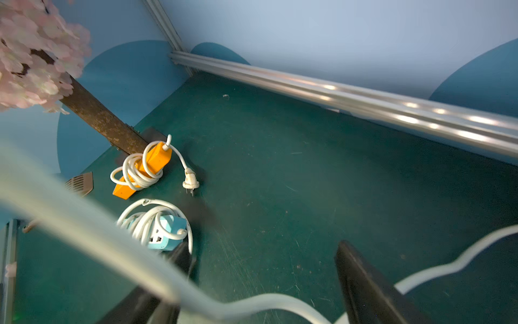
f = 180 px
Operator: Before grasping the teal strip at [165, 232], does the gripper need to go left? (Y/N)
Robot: Y.
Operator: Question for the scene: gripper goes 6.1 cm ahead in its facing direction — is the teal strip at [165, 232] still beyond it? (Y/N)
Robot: Y.
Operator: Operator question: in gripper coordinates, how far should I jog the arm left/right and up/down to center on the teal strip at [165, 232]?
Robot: Left: 15.5 cm, down: 15.3 cm.
